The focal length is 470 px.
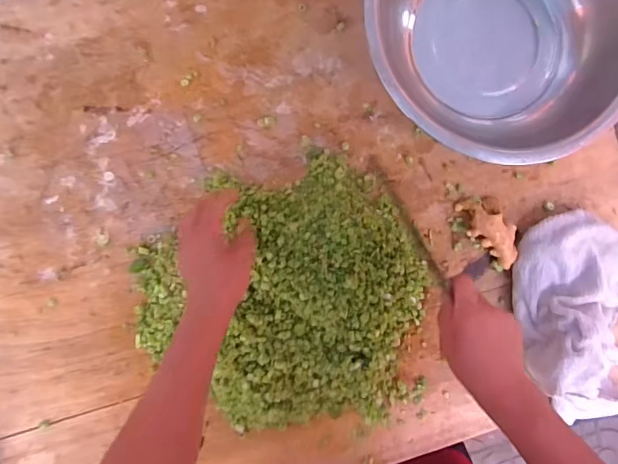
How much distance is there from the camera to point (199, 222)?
50.7 cm

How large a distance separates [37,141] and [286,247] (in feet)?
1.152

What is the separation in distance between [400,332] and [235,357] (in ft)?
0.716

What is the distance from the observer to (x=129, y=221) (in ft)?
2.139

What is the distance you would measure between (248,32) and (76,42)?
0.219m

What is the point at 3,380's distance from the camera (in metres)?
0.667

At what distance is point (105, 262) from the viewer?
0.656 m

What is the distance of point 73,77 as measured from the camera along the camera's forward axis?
0.646 metres

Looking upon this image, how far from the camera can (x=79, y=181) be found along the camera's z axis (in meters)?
0.648

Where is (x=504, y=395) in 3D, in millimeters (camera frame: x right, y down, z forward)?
(186, 155, 426)

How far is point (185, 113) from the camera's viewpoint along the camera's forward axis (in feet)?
2.099

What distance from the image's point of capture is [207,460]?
669mm

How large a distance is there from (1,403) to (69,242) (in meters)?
0.229

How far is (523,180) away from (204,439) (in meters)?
0.570

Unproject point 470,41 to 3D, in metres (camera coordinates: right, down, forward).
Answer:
(0.240, -0.283, 0.661)

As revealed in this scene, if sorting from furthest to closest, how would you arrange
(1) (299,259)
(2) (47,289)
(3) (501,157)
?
(2) (47,289) > (1) (299,259) > (3) (501,157)

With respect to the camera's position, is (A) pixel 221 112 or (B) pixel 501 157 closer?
(B) pixel 501 157

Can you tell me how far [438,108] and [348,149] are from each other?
0.458ft

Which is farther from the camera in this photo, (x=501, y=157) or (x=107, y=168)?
(x=107, y=168)

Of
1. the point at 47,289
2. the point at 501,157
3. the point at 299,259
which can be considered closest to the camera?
the point at 501,157

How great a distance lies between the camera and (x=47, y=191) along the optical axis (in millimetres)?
653

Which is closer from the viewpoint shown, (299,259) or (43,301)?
(299,259)

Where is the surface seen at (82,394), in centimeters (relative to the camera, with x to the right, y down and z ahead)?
(-29.2, 21.2, 66.4)
